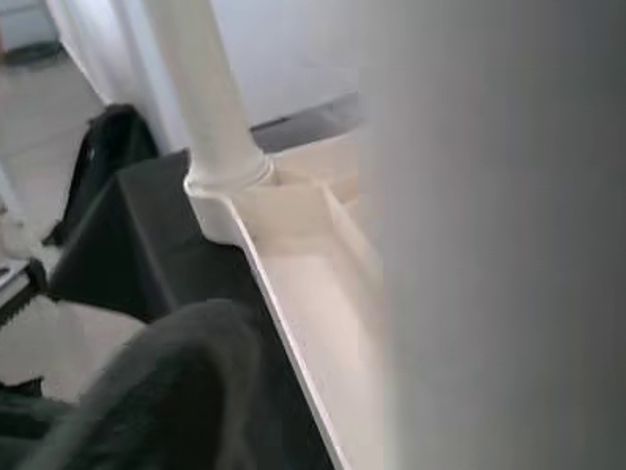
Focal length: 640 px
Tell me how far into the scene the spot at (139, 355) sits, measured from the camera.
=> 8.4 cm, roughly.
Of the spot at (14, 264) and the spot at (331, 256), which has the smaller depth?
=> The spot at (14, 264).
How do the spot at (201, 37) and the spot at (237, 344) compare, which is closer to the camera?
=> The spot at (237, 344) is nearer.
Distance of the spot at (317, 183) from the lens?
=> The camera is 42.5 cm from the spot at (317, 183).
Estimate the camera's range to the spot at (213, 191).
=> It's 45.2 cm away.
